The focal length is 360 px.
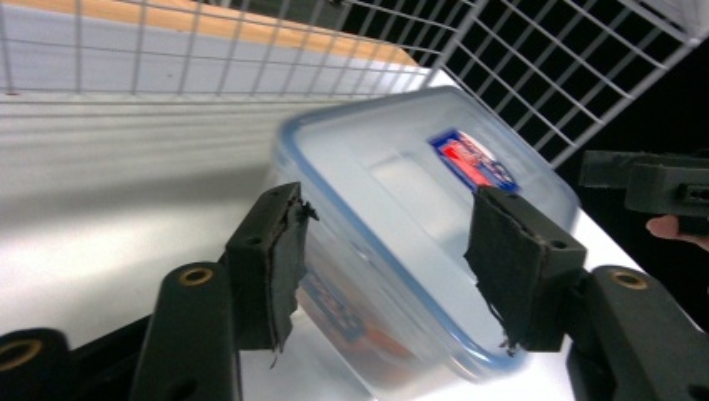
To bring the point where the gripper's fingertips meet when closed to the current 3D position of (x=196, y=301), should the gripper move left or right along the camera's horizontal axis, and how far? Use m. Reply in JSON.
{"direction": "left", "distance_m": 0.037}

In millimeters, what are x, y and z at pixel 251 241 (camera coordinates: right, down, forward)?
(-21, 8, 75)

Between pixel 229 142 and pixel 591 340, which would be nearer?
pixel 591 340

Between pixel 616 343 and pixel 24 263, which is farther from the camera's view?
pixel 24 263

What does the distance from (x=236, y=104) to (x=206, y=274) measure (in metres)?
0.203

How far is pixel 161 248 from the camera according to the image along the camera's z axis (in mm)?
158

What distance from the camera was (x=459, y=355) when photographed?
9.9 cm

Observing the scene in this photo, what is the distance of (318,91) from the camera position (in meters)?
0.312

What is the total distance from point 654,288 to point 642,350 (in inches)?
0.78

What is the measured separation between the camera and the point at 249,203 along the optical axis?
0.197 m

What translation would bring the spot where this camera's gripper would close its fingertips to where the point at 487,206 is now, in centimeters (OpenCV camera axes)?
(2.5, -0.6, -2.0)

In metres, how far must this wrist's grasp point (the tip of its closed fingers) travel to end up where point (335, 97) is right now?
0.230

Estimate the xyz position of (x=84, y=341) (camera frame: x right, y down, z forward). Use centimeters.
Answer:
(-9.3, 4.8, 12.4)

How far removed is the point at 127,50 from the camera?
0.744 feet

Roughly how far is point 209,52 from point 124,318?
0.663 ft

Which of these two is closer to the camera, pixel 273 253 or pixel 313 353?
pixel 273 253

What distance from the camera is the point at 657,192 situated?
0.174 meters

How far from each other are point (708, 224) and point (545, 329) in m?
0.224

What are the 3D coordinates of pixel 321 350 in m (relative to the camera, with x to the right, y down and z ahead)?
(-0.016, 0.073, 0.177)

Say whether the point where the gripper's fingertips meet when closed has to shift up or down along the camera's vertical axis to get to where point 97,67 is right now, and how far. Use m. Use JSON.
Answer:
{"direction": "up", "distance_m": 0.084}

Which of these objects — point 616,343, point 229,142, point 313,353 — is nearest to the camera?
point 616,343

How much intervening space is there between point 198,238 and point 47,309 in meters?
0.059

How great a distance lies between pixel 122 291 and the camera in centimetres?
13.9

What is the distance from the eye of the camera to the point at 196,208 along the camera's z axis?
0.587ft

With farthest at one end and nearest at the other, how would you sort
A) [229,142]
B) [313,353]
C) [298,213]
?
[229,142], [313,353], [298,213]

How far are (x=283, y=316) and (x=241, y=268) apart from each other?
17 millimetres

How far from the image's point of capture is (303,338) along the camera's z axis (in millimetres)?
177
